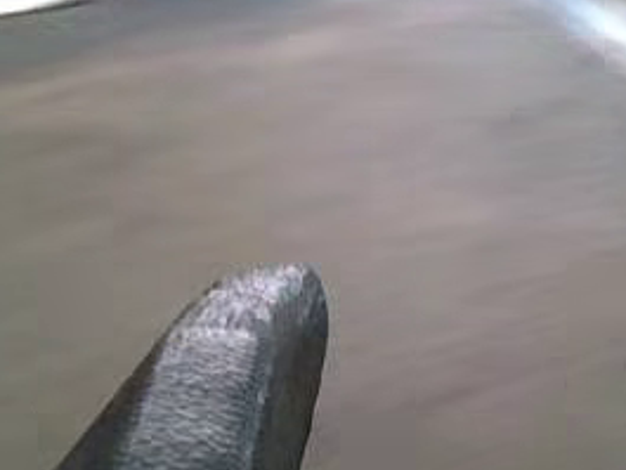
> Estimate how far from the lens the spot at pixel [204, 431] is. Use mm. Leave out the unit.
67
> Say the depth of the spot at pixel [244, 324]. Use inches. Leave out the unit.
3.2
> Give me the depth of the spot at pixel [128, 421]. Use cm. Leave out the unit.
6.9
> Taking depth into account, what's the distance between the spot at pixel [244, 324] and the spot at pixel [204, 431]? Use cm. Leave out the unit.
1.6
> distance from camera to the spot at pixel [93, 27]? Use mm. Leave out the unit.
408
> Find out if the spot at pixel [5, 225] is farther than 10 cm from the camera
yes
